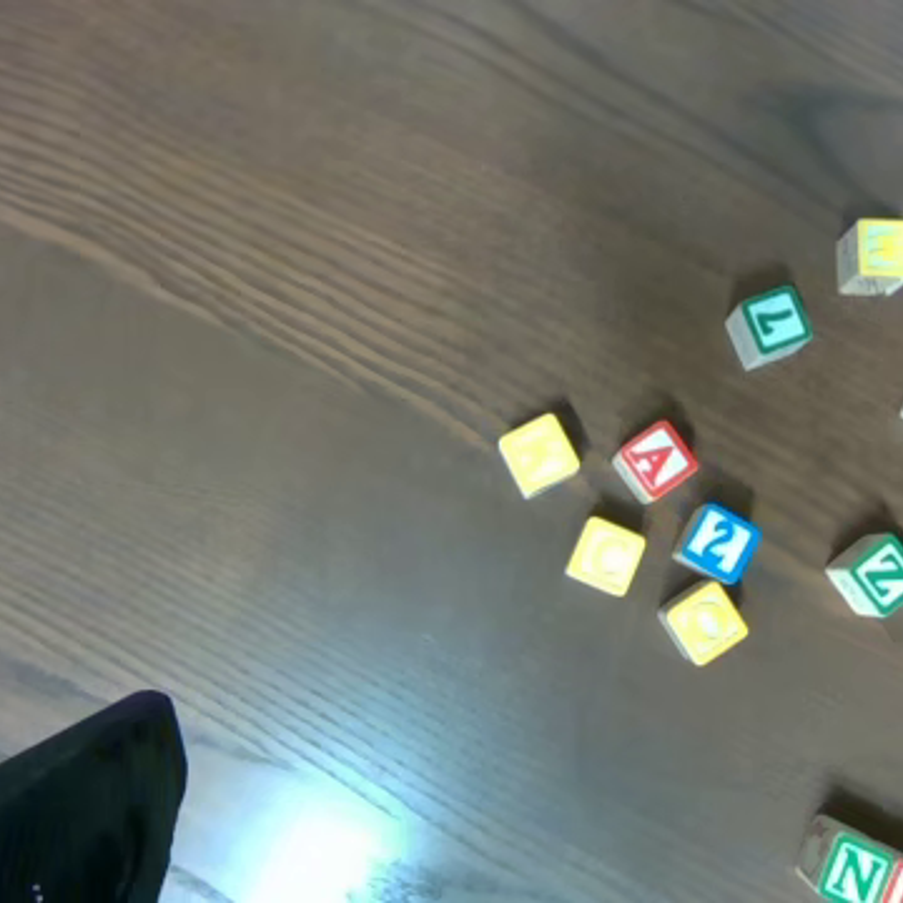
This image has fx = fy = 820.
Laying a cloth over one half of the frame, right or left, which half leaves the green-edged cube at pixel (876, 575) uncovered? left
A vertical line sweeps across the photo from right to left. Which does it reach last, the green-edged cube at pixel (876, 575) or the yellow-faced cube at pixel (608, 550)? the yellow-faced cube
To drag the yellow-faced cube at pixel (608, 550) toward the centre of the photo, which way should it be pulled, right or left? left
